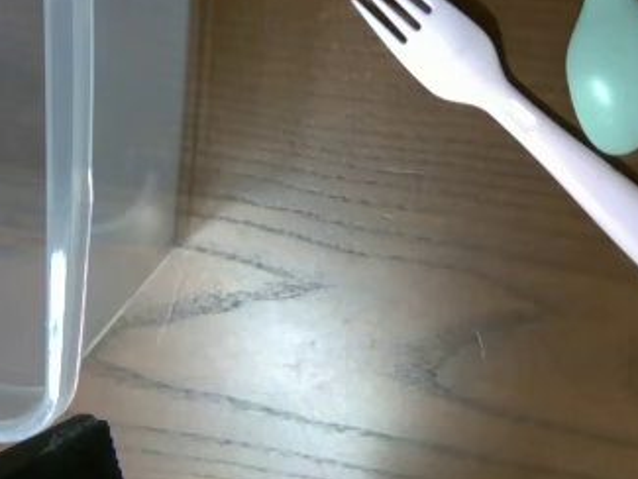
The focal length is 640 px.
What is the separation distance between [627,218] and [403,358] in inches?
3.98

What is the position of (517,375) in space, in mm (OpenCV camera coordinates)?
(80, 55, 247)

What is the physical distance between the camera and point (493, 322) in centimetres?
24.2

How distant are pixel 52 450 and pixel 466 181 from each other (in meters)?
0.173

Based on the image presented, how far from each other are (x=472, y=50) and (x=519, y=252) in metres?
0.076

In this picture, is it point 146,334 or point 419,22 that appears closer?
point 419,22

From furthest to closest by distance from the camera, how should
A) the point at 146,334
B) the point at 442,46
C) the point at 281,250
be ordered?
the point at 146,334, the point at 281,250, the point at 442,46

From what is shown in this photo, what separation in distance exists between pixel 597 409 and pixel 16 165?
0.804 ft

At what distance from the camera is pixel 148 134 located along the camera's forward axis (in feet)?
0.791

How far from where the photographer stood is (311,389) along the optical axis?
0.871 feet

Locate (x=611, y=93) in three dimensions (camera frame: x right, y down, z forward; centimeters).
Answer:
(9.7, -4.8, 19.9)

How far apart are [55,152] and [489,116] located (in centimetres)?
15.9

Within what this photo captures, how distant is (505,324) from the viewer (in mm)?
241

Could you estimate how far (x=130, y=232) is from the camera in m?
0.256

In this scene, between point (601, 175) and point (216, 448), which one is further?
point (216, 448)

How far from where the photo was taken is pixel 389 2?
21.1 cm

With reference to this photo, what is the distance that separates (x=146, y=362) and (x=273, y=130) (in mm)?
113

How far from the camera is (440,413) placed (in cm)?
25.9

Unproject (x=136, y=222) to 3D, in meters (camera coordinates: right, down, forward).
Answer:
(-0.068, -0.006, 0.254)

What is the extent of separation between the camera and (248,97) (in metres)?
0.231

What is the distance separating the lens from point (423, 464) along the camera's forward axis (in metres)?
0.268

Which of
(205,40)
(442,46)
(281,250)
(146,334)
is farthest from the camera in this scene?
(146,334)

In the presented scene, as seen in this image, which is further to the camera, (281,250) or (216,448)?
(216,448)
